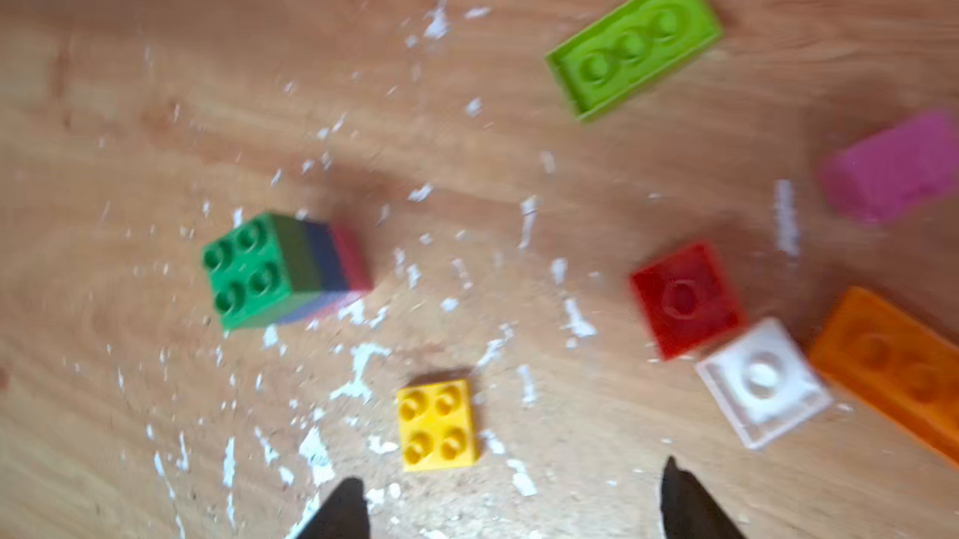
> is a 5 cm opening between the fingers too small for the yellow brick at <438, 425>?
(A) Yes
(B) No
B
> Across the image, toward the yellow brick at <438, 425>, which way does the lime brick at <635, 39> need to go? Left or right?
(A) right
(B) left
B
> Is the lime brick at <635, 39> wider than what fits between fingers that open to 8 cm?
(A) Yes
(B) No
B
> Please state how far the lime brick at <635, 39> has to travel left/right, up/down and forward/back, in directions relative to the camera, to get to the green brick at <249, 270>.
(A) left by 14.9 cm, up by 8.8 cm, back by 2.7 cm
(B) right by 14.9 cm, down by 8.8 cm, back by 2.7 cm
(C) left by 14.9 cm, down by 8.8 cm, back by 2.7 cm
(D) right by 14.9 cm, up by 8.8 cm, back by 2.7 cm
C
